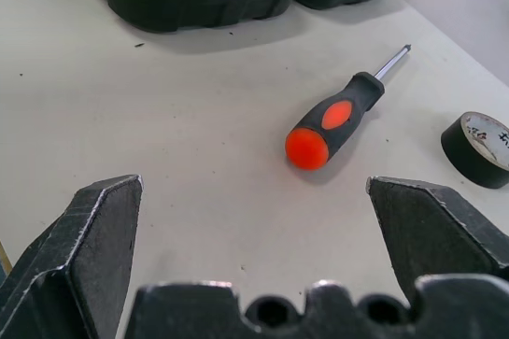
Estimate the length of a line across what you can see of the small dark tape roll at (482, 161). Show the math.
Real size ≈ 4.9 cm
Edge pixels: (446, 130), (506, 183)
Size in pixels = √((506 − 446)² + (183 − 130)²) = 80 px
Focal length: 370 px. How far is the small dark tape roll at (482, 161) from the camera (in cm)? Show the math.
Depth = focal length × real size / size in pixels = 370 × 4.9 / 80 = 22.7 cm
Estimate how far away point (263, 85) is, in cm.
22.2
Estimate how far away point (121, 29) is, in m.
0.217
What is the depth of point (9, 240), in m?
0.131
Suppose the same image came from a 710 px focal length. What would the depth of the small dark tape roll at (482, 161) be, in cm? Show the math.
Depth = focal length × real size / size in pixels = 710 × 4.9 / 80 = 43.5 cm
